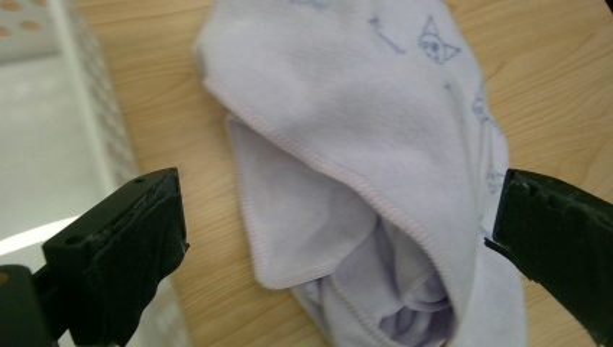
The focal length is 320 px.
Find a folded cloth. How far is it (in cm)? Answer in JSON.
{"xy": [362, 145], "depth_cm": 15.7}
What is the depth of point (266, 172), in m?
0.20
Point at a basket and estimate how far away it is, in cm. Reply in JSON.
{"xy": [80, 93], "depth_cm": 12.0}
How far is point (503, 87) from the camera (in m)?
0.26
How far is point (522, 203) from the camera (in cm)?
8.0
